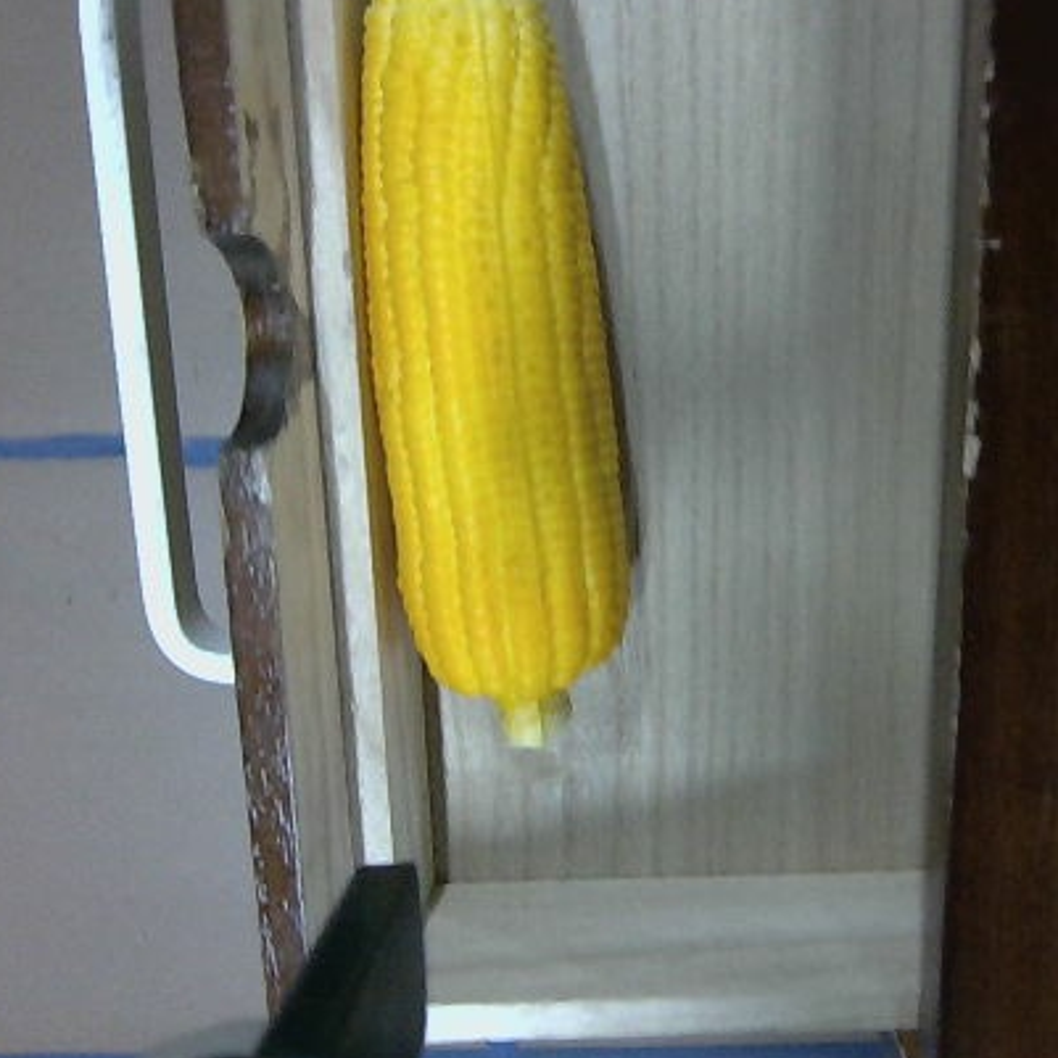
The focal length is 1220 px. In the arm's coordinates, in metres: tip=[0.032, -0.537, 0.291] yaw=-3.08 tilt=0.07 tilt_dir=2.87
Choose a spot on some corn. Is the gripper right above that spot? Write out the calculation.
Corn: at (492, 381)
Spot straight below the gripper: (677, 494)
Gap right in the picture ≈ -0.043 m
Gap up in the picture ≈ 0.062 m
Picture right, in the arm's axes = (cos(yaw), sin(yaw)) = (cos(-3.08), sin(-3.08)) = (-0.998, -0.062)
Picture up, in the arm's axes = (-sin(yaw), cos(yaw)) = (0.062, -0.998)
Move = gap right · picture right + gap up · picture up = -0.043 · (-0.998, -0.062) + 0.062 · (0.062, -0.998) = (0.047, -0.059) m
Target = tip + move = (0.032, -0.537) + (0.047, -0.059) = (0.079, -0.596) m
Distance to move = √(0.047² + (-0.059)²) = 0.075 m
Lined up (within 0.02 m)? 0.075 ≥ 0.02, so no
